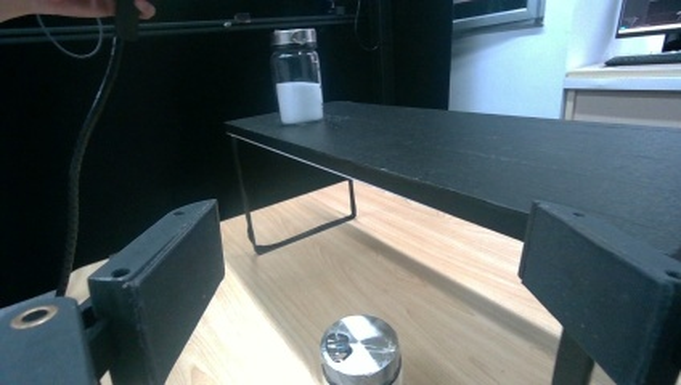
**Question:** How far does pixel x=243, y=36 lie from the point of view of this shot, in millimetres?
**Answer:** 1143 mm

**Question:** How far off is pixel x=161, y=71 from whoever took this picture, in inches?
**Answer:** 40.3 in

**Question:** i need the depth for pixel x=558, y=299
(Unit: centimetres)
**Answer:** 8.7 cm

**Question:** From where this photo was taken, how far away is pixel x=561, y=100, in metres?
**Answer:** 1.609 m

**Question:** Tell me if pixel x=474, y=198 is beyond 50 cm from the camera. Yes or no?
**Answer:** No

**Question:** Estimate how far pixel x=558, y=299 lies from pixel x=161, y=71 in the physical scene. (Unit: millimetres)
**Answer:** 1167 mm

